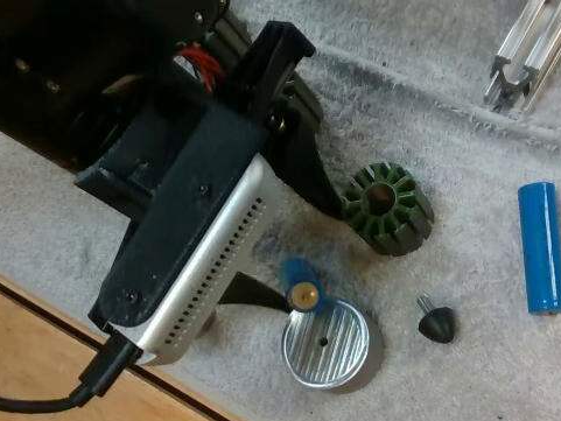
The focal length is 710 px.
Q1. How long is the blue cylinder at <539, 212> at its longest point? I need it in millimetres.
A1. 65 millimetres or so.

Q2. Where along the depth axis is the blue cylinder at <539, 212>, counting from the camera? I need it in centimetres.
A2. The depth is 35.5 centimetres.

